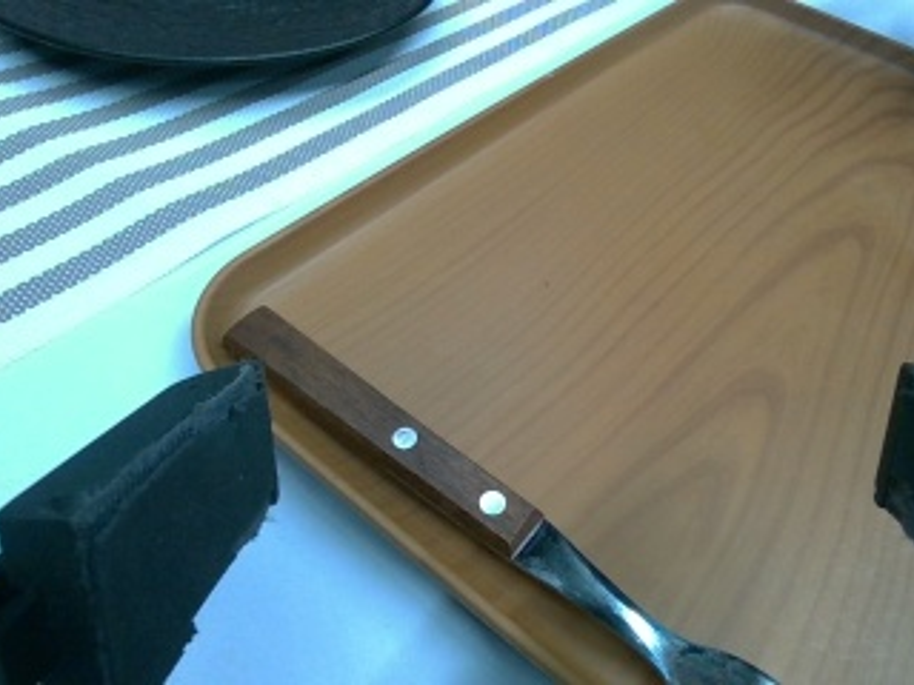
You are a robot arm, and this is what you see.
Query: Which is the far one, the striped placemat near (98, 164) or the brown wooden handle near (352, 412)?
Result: the striped placemat
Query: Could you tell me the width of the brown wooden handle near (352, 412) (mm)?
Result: 15 mm
